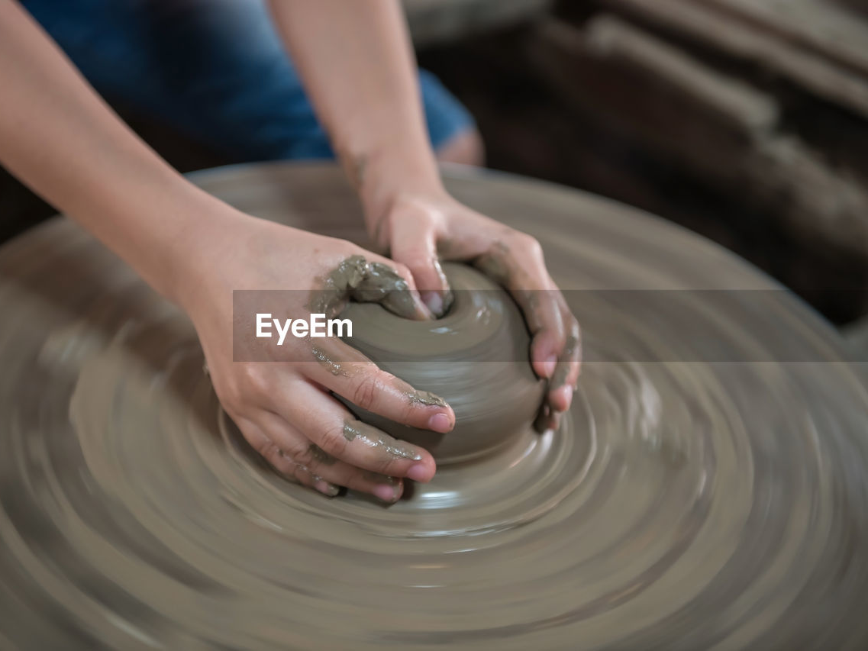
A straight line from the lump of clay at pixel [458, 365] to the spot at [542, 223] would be 9.2 inches long.
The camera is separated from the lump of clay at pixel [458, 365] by 29.6 inches.
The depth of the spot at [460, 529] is 29.0 inches.
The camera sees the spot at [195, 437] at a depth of 30.2 inches.
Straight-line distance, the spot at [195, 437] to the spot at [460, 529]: 6.2 inches.
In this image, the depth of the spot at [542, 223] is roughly 37.6 inches.
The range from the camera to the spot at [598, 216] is 37.9 inches.
